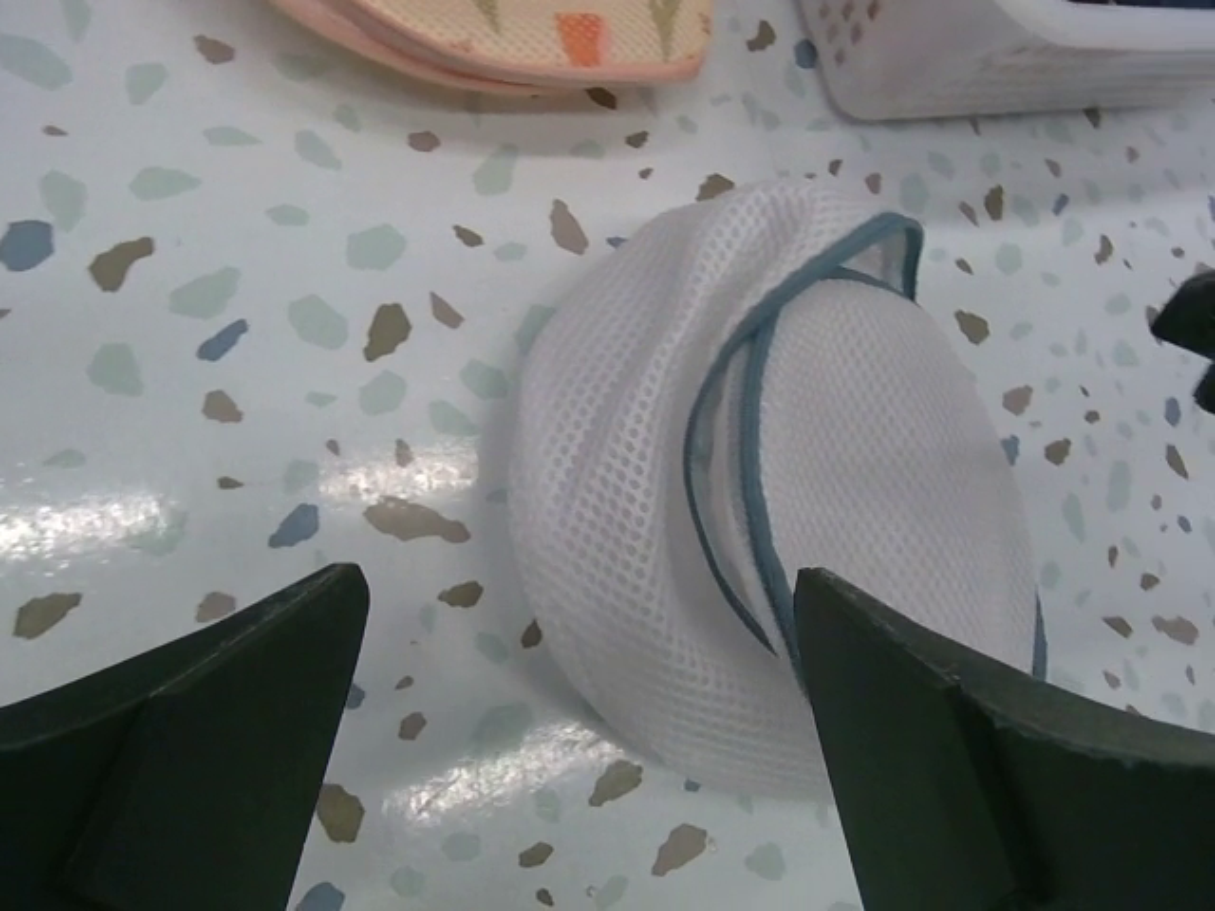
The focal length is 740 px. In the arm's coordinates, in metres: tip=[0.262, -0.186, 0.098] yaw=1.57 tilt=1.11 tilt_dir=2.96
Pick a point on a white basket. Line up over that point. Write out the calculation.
White basket: pixel (897, 57)
Where the gripper would land: (493, 601)
Gap right in the image ≈ 0.132 m
Gap up in the image ≈ 0.197 m
Image right, in the arm's axes = (cos(yaw), sin(yaw)) = (cos(1.57), sin(1.57)) = (0.001, 1.000)
Image up, in the arm's axes = (-sin(yaw), cos(yaw)) = (-1.000, 0.001)
Move = gap right × image right + gap up × image up = 0.132 × (0.001, 1.000) + 0.197 × (-1.000, 0.001) = (-0.197, 0.132) m
Goal = tip + move = (0.262, -0.186) + (-0.197, 0.132) = (0.065, -0.054) m
Distance to move = √((-0.197)² + 0.132²) = 0.237 m
Already lined up (within 0.02 m)? 0.237 ≥ 0.02, so no
